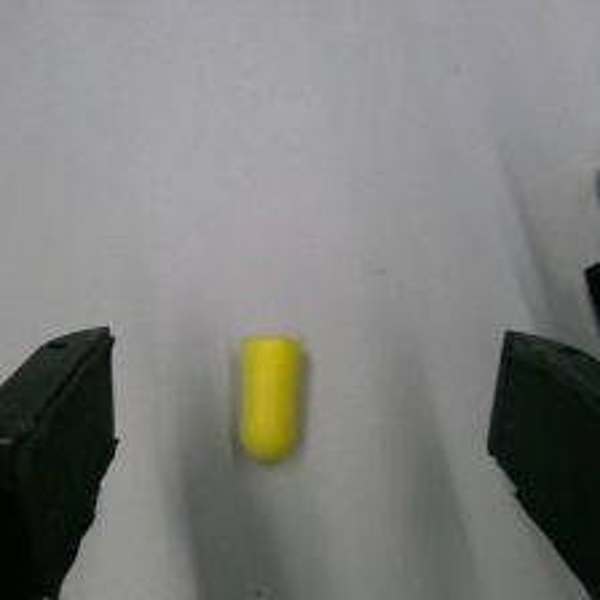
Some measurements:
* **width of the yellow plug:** 0.011 meters
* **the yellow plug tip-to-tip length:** 0.024 meters
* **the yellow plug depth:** 0.116 meters
